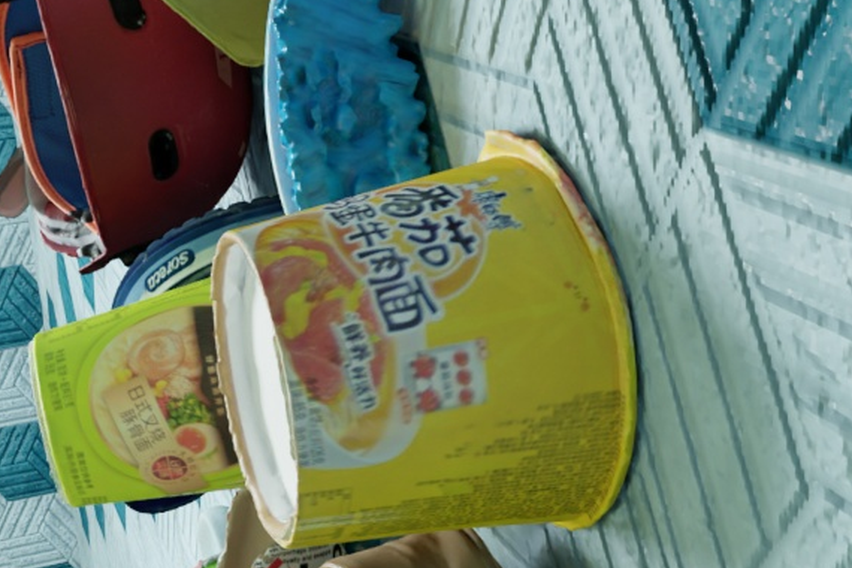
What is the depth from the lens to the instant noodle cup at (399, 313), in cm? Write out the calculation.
Opposite edges: (216, 337), (633, 337)
Actual size across the view: about 14.4 cm
Size in pixels = 633 - 216 = 417 px
Focal length: about 1370 px
Depth = focal length * actual size / size in pixels = 1370 * 14.4 / 417 = 47.3 cm
